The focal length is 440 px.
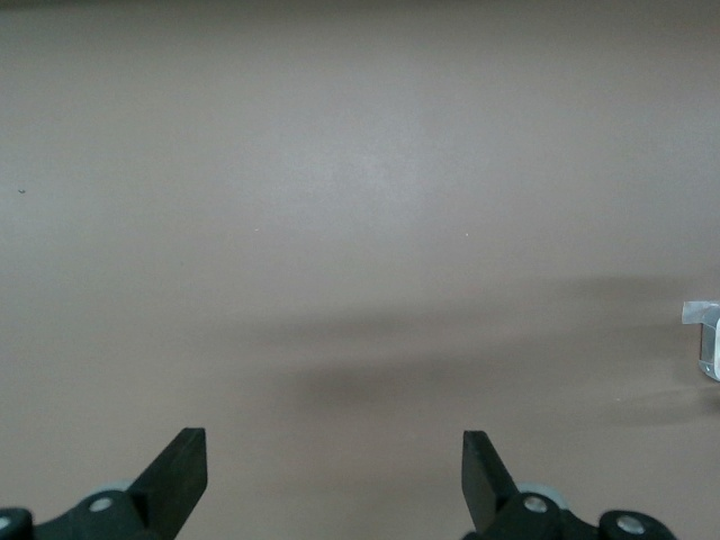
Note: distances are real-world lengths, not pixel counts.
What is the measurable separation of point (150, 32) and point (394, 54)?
1.027ft

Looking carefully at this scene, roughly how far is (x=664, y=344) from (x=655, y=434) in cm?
12.6

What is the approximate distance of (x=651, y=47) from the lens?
549 mm

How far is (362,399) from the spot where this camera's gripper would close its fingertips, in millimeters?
442

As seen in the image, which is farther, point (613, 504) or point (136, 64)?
point (613, 504)

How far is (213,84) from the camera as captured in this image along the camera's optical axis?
557mm

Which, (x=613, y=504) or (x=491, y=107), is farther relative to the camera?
(x=613, y=504)

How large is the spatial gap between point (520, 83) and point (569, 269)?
24.9cm

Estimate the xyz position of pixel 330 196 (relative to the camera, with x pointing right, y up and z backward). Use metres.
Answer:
(-0.043, 0.102, -0.569)

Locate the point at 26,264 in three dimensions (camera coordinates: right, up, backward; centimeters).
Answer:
(-45.3, 1.3, -58.0)

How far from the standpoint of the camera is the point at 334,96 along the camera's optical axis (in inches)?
21.94

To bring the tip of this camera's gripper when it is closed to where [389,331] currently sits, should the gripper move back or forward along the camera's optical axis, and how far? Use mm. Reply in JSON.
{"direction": "forward", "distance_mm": 420}

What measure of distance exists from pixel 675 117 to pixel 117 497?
69.5 centimetres

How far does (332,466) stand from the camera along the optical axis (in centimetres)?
60.2

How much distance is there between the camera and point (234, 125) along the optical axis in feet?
1.842

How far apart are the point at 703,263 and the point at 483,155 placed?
32.8 cm

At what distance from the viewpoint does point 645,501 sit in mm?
602

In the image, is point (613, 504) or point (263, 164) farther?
point (613, 504)

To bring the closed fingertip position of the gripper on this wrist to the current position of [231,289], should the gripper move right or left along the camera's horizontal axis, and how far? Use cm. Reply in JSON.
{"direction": "left", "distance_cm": 16.6}

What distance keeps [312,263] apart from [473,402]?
287 millimetres

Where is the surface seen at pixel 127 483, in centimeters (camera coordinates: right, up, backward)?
(-33.0, -29.2, -60.4)

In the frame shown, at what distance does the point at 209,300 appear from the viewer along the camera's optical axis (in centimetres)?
58.2

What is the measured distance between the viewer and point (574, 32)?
548mm

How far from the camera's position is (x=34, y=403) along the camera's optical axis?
59.7 cm

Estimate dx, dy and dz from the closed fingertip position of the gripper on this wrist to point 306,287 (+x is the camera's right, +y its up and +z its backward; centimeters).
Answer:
(-6.5, 4.6, -41.5)
